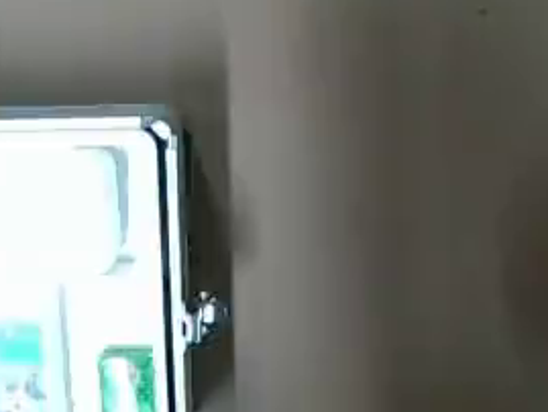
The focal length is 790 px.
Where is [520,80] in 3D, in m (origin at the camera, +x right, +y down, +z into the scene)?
(0.178, -0.091, 0.581)

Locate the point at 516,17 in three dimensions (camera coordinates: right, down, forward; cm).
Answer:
(17.3, -13.5, 57.1)

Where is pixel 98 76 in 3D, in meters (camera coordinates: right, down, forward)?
(-0.126, -0.093, 0.560)

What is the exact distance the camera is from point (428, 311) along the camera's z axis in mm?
613

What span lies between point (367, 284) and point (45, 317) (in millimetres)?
242

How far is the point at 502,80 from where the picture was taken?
58.0cm

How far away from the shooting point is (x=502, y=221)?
60.2cm

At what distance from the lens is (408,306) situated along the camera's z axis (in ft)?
2.006

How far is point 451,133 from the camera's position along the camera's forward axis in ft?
1.922

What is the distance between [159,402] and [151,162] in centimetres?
15.1

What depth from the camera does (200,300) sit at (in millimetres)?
501

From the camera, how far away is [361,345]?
0.615m

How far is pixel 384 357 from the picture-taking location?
2.030 feet

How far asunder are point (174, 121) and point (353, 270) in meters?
0.179

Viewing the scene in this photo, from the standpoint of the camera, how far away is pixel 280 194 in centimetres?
58.7

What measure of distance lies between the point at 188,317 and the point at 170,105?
0.166 metres
